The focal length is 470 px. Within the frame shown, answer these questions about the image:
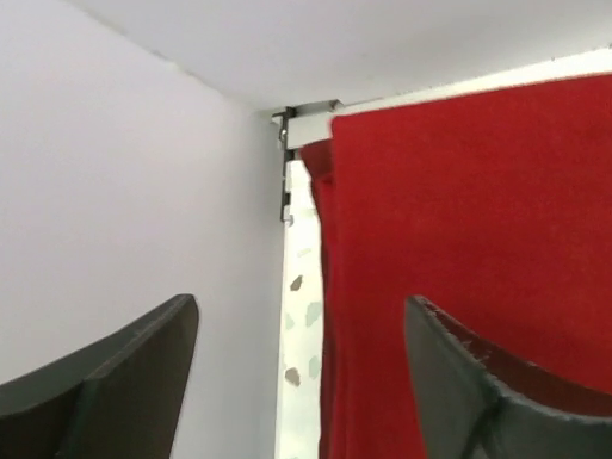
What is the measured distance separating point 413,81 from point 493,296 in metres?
0.128

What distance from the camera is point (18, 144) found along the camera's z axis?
0.625 ft

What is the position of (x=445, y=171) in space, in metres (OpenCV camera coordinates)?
(0.063, -0.027, 0.209)

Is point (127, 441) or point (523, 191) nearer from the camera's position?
point (127, 441)

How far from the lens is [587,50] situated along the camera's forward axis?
20.9 centimetres

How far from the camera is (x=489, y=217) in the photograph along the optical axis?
19.5 centimetres

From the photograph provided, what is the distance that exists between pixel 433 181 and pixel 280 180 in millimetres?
123

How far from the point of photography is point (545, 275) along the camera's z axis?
0.591 ft

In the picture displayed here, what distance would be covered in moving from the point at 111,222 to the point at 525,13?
20.6 centimetres

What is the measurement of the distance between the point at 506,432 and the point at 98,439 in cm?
6.8

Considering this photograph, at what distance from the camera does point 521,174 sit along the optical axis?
193mm

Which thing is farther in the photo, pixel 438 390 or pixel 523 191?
pixel 523 191

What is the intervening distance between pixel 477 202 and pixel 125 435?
16.2cm

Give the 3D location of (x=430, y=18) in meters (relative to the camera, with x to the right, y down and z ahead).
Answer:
(0.054, -0.091, 0.197)

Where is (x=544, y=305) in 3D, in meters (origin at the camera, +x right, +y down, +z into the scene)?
(0.094, 0.030, 0.179)

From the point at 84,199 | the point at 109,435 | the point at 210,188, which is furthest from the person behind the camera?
the point at 210,188

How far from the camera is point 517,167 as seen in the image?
0.638 ft

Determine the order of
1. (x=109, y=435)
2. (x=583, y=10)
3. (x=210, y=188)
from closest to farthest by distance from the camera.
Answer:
(x=109, y=435)
(x=583, y=10)
(x=210, y=188)

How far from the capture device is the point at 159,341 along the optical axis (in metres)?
0.112

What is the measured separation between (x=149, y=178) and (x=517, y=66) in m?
0.195

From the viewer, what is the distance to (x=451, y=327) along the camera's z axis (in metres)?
0.111

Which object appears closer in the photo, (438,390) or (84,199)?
(438,390)

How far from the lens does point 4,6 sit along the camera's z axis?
0.190 metres
